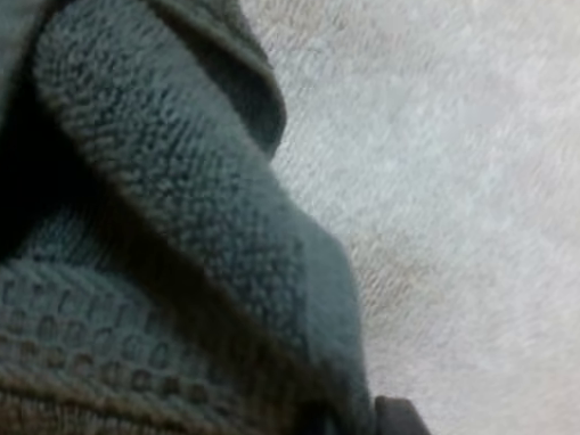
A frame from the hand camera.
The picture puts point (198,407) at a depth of 126 millimeters.
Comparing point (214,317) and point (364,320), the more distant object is point (364,320).
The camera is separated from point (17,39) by 134 millimeters.
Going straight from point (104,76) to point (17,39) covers 20 millimeters.
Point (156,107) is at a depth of 126 millimeters.
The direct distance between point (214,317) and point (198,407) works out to 16 millimeters.
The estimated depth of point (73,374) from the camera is 132 millimeters.
